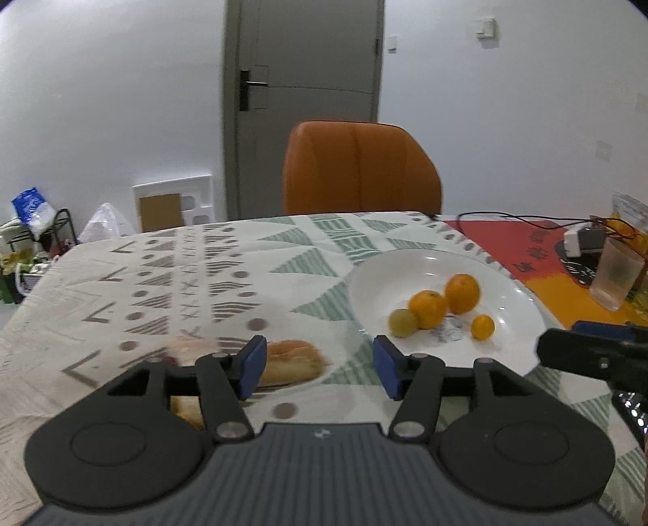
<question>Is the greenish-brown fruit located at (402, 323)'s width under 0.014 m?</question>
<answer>No</answer>
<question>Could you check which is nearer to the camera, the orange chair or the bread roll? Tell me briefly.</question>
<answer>The bread roll.</answer>
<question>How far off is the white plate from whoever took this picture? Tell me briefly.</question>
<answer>Its depth is about 0.241 m.</answer>
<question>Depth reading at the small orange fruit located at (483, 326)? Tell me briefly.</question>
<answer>Its depth is about 0.256 m.</answer>
